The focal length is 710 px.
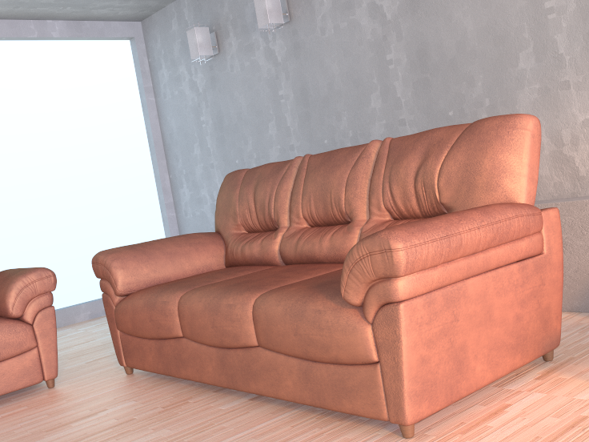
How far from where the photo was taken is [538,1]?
11.3 ft

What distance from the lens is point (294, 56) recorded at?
4863 millimetres

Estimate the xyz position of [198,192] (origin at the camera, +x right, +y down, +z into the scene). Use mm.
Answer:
(-826, -244, 6091)

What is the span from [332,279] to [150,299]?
1041 millimetres

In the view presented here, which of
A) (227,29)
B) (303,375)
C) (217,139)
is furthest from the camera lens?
(217,139)

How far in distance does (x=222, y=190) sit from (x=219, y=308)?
1.35 m

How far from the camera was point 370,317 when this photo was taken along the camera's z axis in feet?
7.19

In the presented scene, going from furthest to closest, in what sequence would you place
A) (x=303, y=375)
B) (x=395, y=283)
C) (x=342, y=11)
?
1. (x=342, y=11)
2. (x=303, y=375)
3. (x=395, y=283)

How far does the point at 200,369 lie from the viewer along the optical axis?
304 cm

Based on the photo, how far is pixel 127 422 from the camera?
2860 millimetres

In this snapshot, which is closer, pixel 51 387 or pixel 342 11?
pixel 51 387

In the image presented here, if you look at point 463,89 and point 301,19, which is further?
point 301,19

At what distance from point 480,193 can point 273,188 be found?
1.30 metres

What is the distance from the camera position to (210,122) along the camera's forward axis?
5768 millimetres

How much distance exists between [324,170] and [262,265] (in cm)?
60

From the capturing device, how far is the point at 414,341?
6.98 feet

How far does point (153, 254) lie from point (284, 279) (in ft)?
3.47

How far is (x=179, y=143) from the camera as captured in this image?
619 cm

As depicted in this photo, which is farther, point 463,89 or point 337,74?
point 337,74

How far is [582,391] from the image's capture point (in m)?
2.34

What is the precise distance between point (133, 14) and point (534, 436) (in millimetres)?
5124

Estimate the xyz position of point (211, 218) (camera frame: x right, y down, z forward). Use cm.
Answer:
(-70, -2, 600)

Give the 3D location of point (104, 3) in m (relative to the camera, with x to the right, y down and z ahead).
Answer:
(-1.50, -1.71, 5.62)
